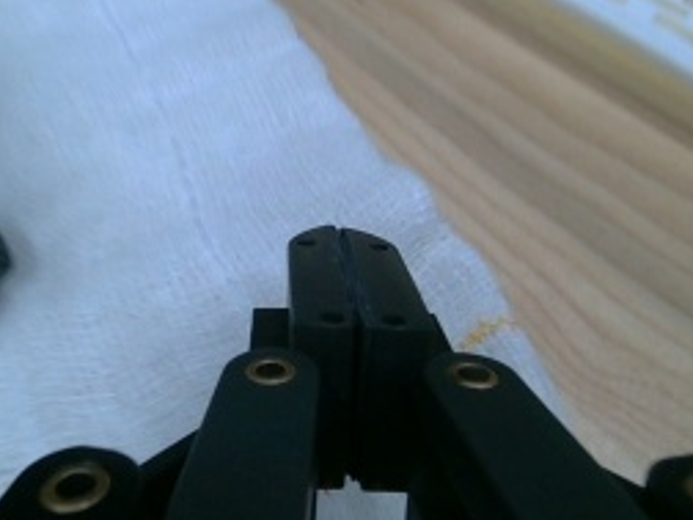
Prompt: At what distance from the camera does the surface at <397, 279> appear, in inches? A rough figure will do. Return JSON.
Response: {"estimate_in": 3}

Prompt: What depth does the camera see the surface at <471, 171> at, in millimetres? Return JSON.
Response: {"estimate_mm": 163}

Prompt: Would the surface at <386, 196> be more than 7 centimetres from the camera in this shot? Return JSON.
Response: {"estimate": true}

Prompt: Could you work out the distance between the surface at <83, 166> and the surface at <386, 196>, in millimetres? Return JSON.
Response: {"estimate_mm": 73}

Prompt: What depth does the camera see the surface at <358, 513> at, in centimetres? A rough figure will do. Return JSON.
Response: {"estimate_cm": 9}

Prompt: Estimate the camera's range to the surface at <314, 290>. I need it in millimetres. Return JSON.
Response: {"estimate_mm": 83}

